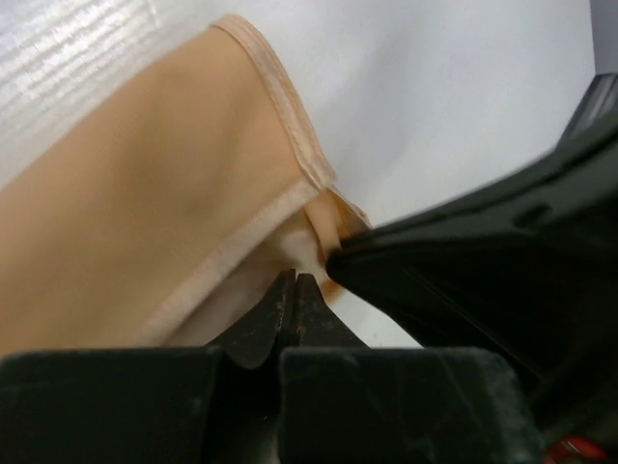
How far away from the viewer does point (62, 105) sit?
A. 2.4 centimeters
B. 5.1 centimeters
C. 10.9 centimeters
C. 10.9 centimeters
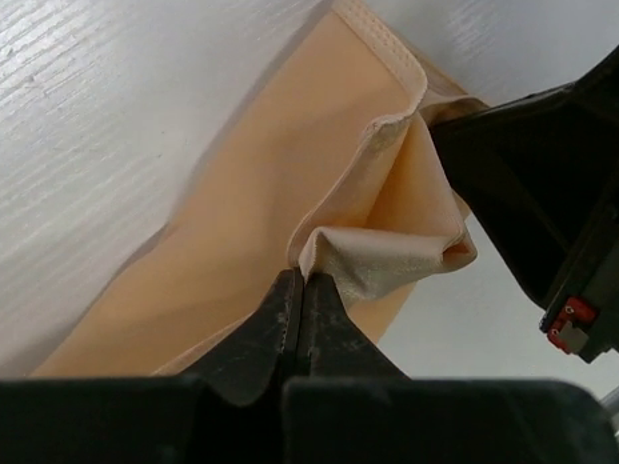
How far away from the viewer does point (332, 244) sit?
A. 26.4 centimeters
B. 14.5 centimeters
B. 14.5 centimeters
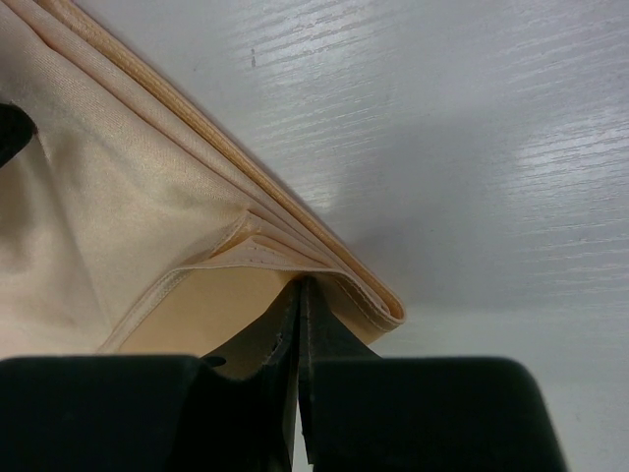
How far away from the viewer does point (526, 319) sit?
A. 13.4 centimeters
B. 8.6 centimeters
A. 13.4 centimeters
